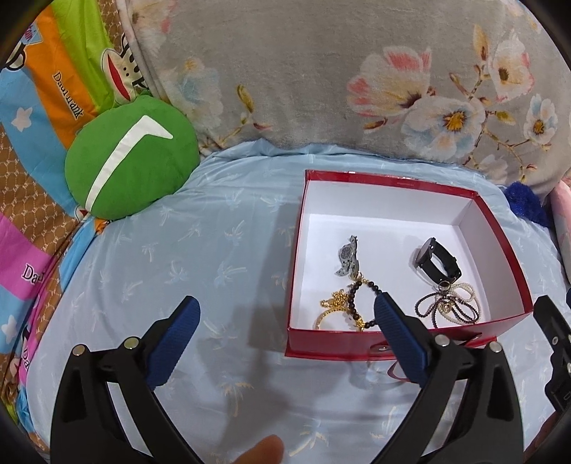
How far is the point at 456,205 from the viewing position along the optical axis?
1.031 feet

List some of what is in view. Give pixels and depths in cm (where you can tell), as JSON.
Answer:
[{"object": "cartoon-print cloth", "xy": [36, 107]}, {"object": "dark bead bracelet", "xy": [360, 303]}, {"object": "round green cushion", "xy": [132, 161], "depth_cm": 39.1}, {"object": "pale blue sheet", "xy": [214, 250], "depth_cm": 34.5}, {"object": "silver watch", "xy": [348, 257], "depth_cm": 30.4}]

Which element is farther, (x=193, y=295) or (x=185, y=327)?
(x=193, y=295)

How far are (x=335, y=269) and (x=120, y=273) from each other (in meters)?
0.372

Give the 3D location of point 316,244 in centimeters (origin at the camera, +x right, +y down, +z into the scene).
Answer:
(4.8, 2.0, 34.1)

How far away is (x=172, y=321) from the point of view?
80mm

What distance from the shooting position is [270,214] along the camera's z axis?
1.301 ft

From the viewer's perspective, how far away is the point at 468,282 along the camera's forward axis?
0.261m

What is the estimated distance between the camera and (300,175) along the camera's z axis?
1.510 feet

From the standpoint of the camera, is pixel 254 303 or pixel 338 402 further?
pixel 254 303

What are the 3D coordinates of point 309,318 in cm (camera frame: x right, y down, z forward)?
(3.1, 10.8, 25.6)

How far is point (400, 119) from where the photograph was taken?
39.2cm

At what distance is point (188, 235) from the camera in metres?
0.371

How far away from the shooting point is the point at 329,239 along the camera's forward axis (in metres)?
0.346

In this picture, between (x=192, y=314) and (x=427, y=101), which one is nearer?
(x=192, y=314)

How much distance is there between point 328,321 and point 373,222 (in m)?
0.200

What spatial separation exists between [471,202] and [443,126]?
0.654 feet

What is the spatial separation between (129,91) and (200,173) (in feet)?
1.077
